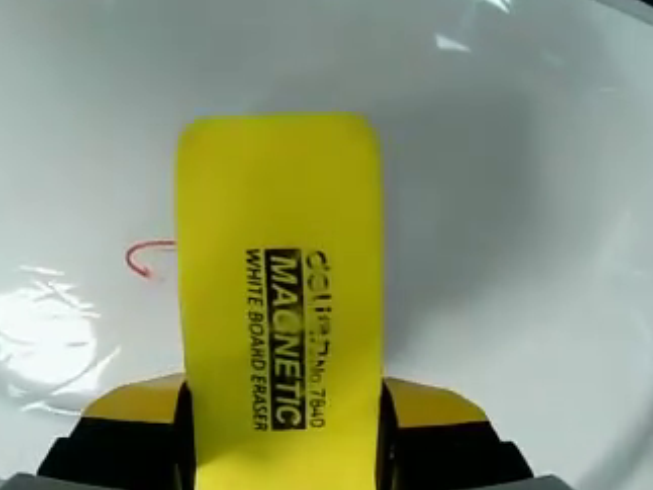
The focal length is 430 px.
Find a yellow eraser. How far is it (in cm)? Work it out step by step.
Location: (277, 189)
Opposite edges: (182, 317), (381, 317)
Span in the image = 381 - 182 = 199 px
Real span ≈ 4.3 cm
Distance from the camera = focal length * real span / span in the image = 430 * 4.3 / 199 = 9.3 cm
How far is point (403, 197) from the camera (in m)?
0.166
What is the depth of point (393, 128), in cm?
16.6
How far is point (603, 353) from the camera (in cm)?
17.9
